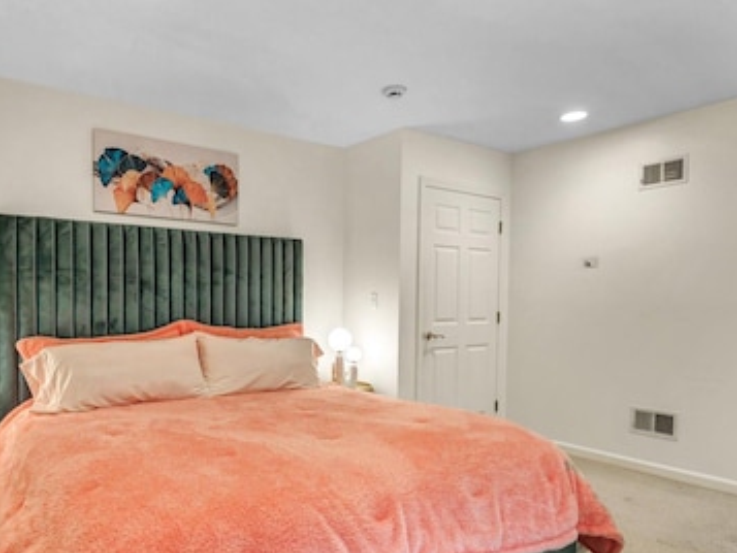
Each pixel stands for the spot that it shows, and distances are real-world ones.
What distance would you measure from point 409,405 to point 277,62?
199cm

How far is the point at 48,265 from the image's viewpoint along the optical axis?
2812 mm

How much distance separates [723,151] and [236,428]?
3.60m

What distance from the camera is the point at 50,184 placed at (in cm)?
295

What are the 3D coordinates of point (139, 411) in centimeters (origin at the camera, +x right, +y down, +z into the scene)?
(-116, 68, 241)

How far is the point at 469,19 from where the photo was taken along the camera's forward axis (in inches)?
104

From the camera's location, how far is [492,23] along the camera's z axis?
269cm

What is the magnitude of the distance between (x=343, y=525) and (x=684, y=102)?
362 cm

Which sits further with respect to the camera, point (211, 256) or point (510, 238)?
point (510, 238)

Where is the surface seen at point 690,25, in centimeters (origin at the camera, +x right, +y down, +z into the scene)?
(143, -114, 284)

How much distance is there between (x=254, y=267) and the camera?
380 centimetres

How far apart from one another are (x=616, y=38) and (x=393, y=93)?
3.84 feet

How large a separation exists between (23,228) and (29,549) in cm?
211

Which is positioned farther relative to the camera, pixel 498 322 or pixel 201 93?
pixel 498 322

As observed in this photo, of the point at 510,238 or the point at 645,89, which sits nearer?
the point at 645,89

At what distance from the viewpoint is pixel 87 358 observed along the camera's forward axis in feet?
8.30

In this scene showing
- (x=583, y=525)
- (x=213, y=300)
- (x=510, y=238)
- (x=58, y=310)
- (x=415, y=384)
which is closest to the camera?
(x=583, y=525)

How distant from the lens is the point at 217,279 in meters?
3.56

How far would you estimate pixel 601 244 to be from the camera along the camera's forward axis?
14.5 feet

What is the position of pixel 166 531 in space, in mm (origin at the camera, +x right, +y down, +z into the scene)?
(-524, 657, 1221)

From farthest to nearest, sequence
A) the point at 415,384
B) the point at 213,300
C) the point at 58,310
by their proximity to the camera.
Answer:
the point at 415,384 > the point at 213,300 > the point at 58,310

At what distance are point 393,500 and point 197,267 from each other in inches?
92.1

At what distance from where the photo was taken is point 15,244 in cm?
270
